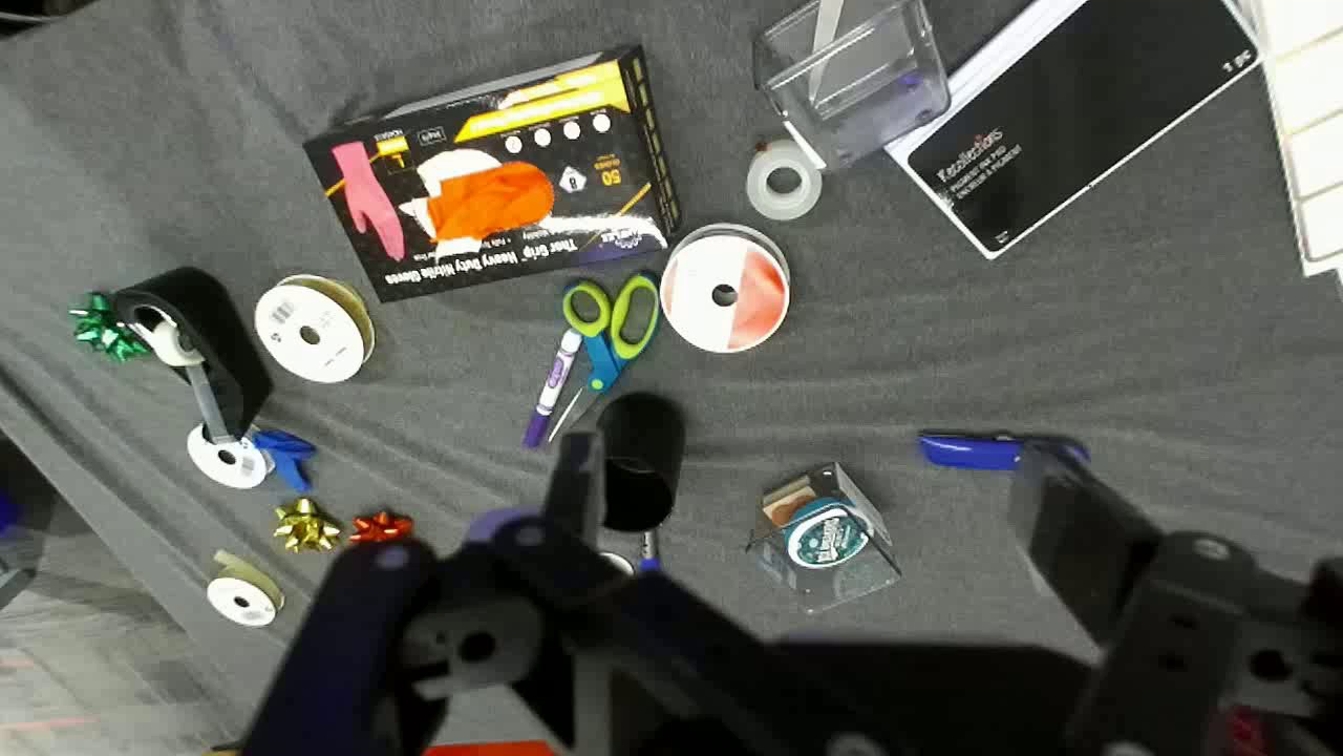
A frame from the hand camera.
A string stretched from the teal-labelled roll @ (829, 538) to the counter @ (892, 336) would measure 7.5 inches.
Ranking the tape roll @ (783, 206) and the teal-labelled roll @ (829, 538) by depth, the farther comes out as the teal-labelled roll.
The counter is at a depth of 24.8 inches.
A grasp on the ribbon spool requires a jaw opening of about 4.0 inches.
